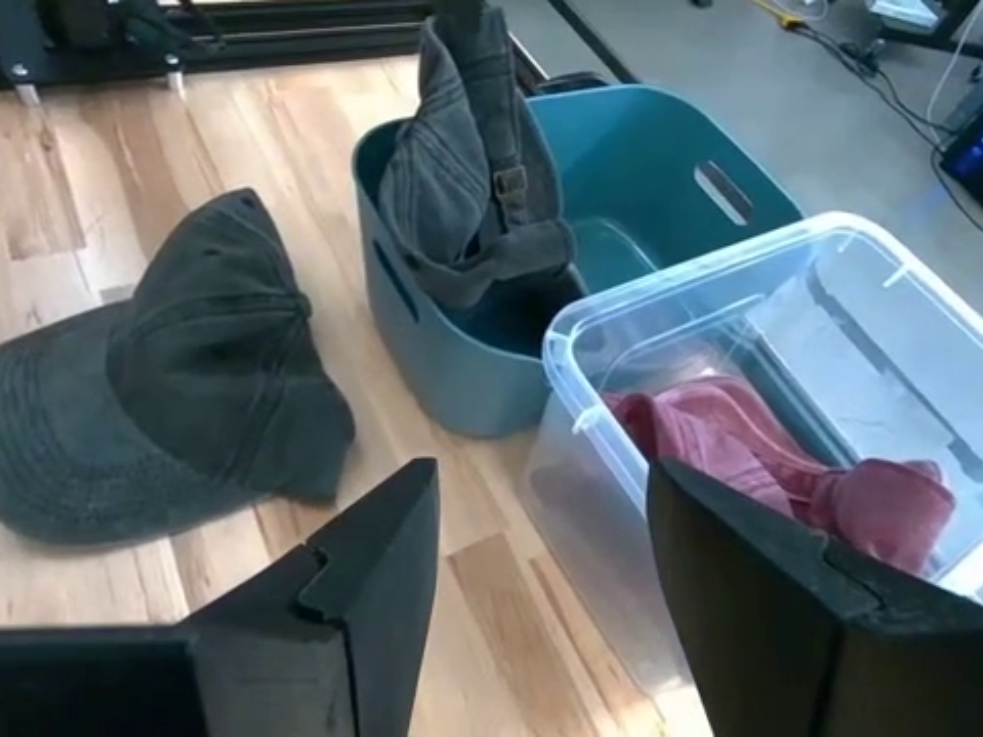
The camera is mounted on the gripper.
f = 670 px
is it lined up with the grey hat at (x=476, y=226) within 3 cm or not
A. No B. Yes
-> B
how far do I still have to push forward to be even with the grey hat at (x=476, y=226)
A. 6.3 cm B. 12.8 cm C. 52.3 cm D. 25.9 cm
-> D
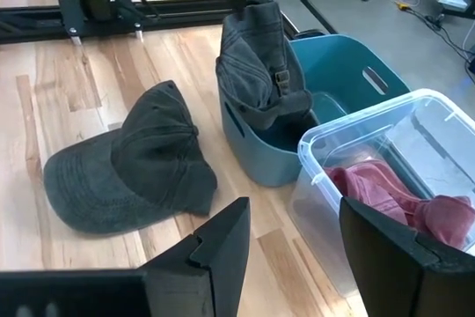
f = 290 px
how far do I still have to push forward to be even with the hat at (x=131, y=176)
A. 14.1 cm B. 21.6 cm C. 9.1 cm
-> B
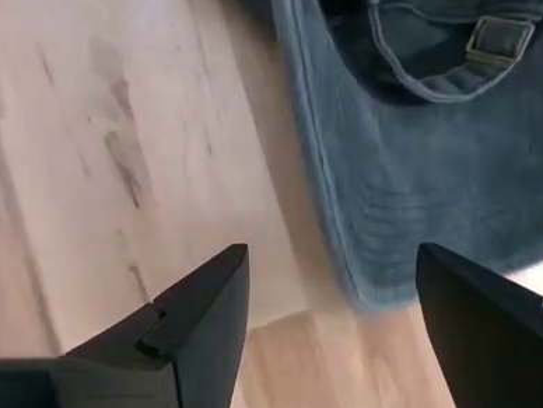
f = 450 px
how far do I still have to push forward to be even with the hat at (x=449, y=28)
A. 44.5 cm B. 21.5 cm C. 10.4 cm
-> C
